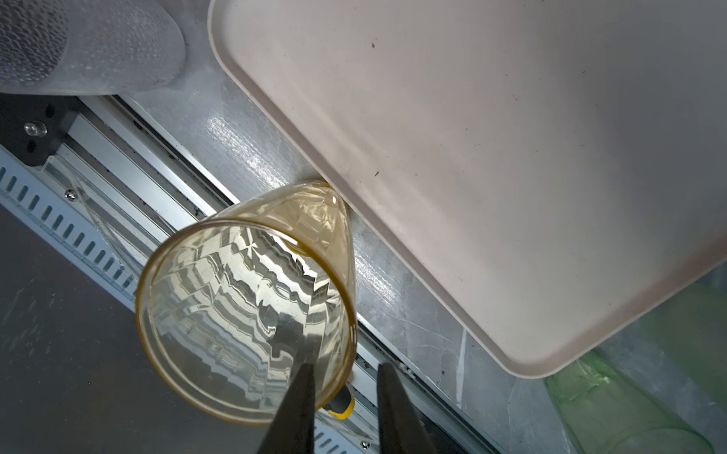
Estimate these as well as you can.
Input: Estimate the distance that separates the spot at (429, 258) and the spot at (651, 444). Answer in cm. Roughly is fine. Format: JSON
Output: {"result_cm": 17}
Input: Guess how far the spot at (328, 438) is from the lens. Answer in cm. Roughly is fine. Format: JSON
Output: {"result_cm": 31}
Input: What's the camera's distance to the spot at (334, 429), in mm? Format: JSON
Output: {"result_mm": 299}
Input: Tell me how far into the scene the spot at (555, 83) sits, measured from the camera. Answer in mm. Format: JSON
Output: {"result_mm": 202}
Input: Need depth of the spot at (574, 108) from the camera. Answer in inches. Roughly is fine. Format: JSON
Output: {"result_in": 8}
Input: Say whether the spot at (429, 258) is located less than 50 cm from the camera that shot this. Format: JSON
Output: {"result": true}
